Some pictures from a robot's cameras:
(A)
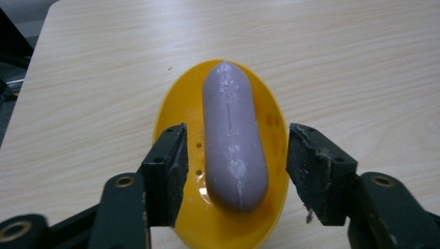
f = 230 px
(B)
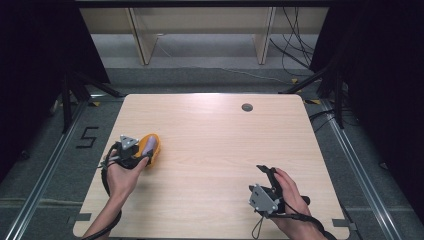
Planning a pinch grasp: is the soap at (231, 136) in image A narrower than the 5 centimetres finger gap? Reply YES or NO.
YES
